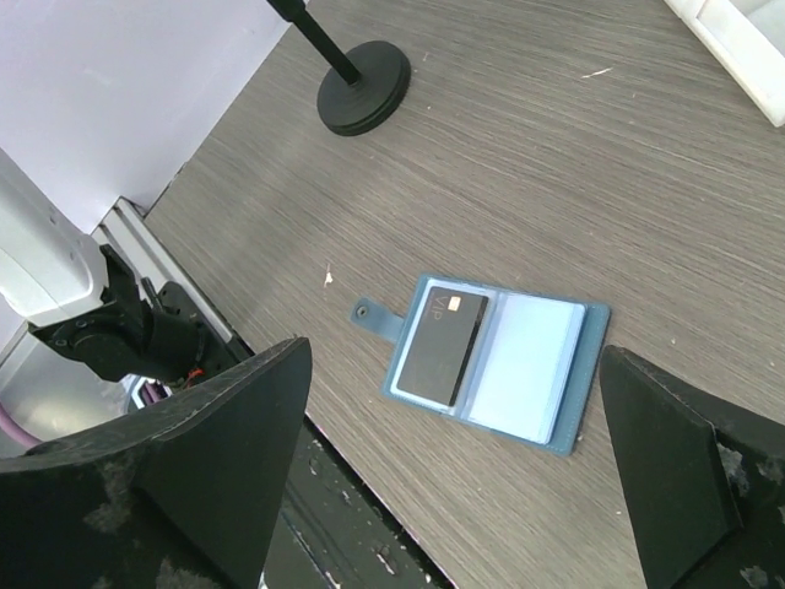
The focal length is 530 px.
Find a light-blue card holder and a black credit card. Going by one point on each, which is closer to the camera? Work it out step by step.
Light-blue card holder: pixel (524, 392), depth ≈ 35.6 cm
Black credit card: pixel (433, 367), depth ≈ 39.8 cm
Compare the depths: 35.6 < 39.8
Answer: light-blue card holder
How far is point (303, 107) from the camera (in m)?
0.60
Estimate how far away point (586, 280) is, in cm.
37.9
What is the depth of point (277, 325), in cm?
49.9
